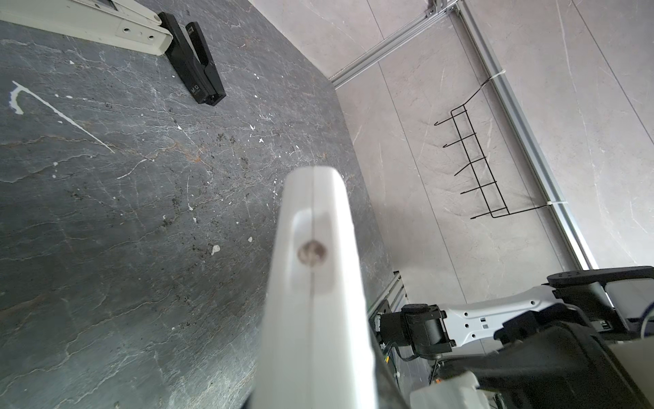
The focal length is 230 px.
Between the spot at [281, 53] and the beige stapler at [106, 21], which is further from where the shot was taken?
A: the beige stapler at [106, 21]
B: the spot at [281, 53]
B
Which lies at the greater depth: the spot at [116, 23] or the spot at [444, 164]?
A: the spot at [444, 164]
B: the spot at [116, 23]
A
How far into the scene is the spot at [412, 42], counting from the camera?
A: 32 inches
B: 70 inches
A
